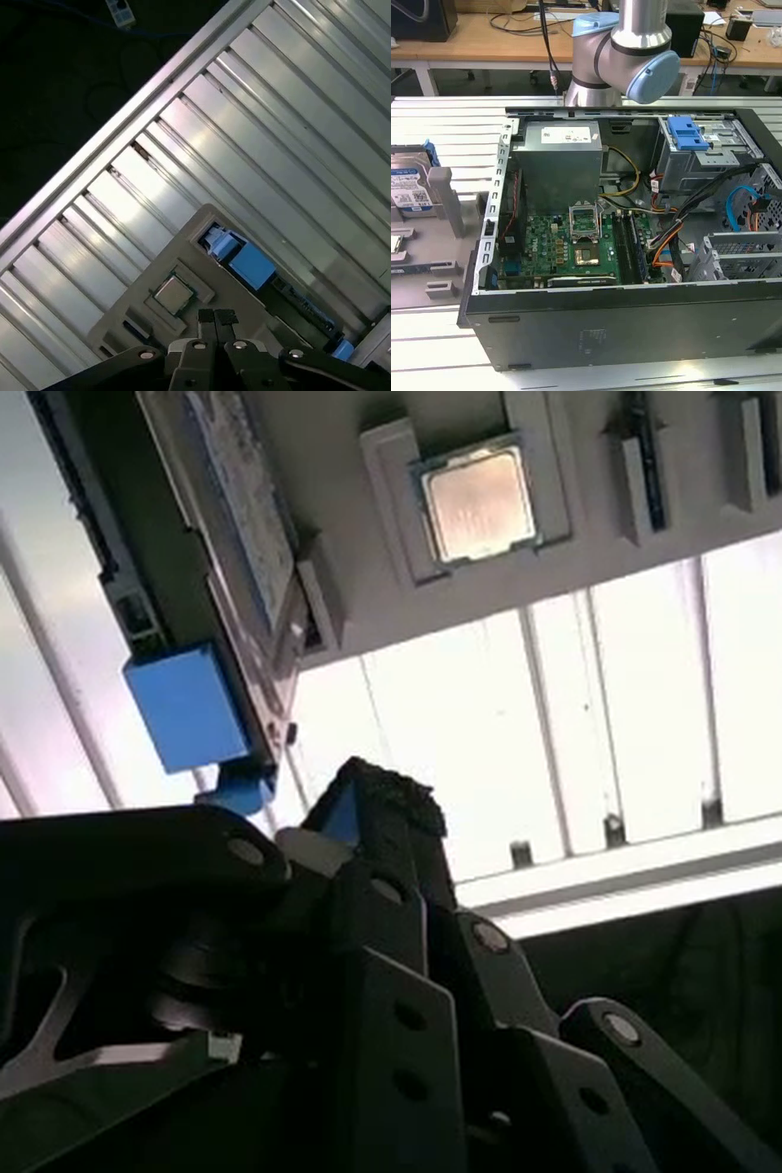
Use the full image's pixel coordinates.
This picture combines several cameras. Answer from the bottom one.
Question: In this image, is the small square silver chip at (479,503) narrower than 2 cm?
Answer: No.

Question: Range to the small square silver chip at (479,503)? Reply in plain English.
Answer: The depth of the small square silver chip at (479,503) is 31.2 cm.

